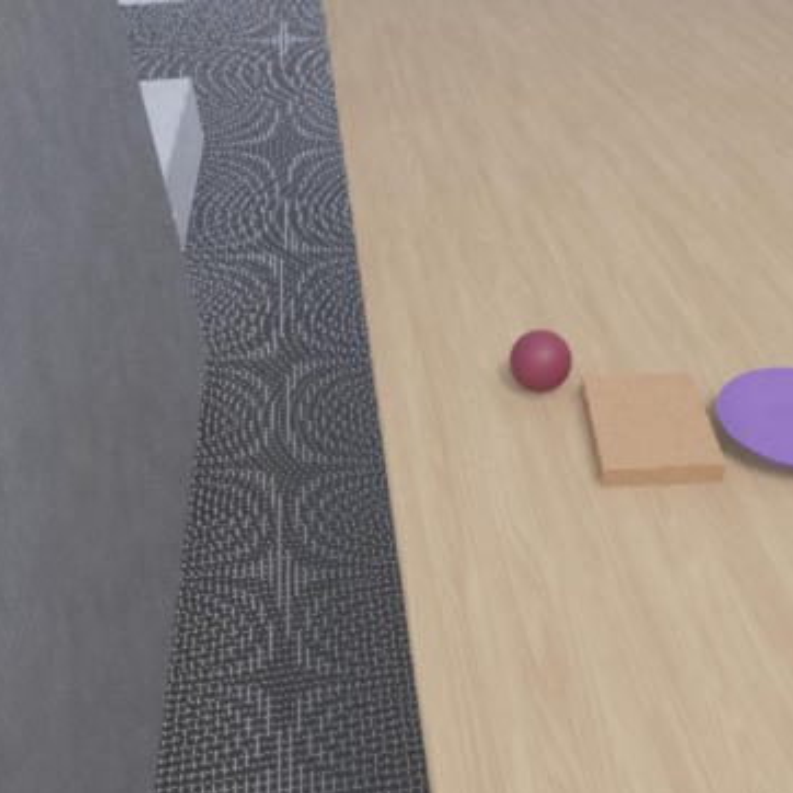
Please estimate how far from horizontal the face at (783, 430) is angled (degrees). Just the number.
0

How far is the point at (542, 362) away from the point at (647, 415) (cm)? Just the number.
7.6

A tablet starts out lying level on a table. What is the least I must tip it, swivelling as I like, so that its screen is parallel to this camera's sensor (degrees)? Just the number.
53

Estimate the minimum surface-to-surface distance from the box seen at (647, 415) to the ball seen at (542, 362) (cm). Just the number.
0.8

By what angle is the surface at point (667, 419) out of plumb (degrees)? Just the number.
90

